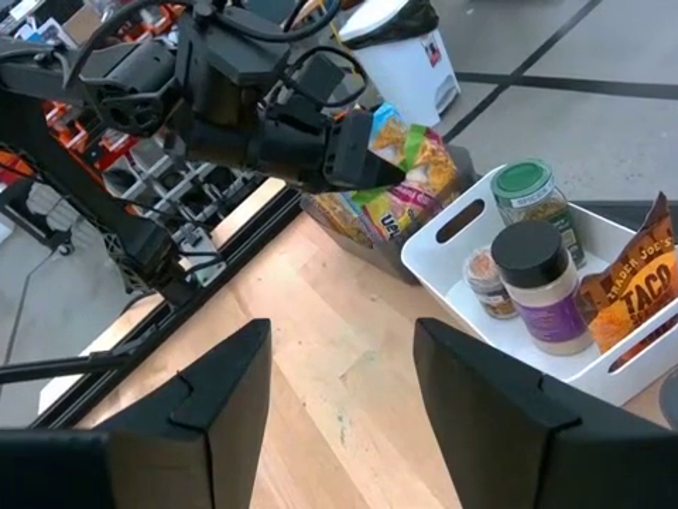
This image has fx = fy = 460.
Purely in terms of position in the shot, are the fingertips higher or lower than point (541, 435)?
higher
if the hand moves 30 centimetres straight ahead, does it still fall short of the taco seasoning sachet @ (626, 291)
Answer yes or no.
no
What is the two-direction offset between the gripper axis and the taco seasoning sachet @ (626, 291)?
7.3 inches to the right; 2.3 inches down
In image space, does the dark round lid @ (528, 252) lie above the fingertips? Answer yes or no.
yes
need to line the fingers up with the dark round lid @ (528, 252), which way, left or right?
right
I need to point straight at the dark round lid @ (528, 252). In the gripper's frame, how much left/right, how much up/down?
5.6 inches to the right; 1.8 inches down
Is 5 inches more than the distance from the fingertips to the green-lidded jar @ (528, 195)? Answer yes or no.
no
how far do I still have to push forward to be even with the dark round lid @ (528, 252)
7.4 inches
